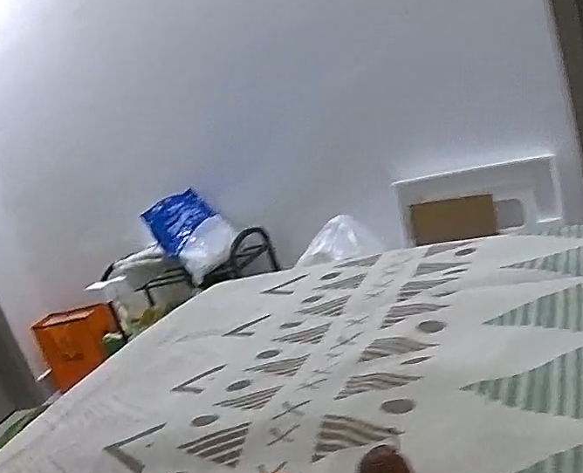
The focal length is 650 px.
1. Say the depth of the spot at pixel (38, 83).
approx. 239.0 centimeters
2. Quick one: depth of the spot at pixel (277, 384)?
approx. 41.3 centimeters
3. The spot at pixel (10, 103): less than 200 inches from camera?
yes
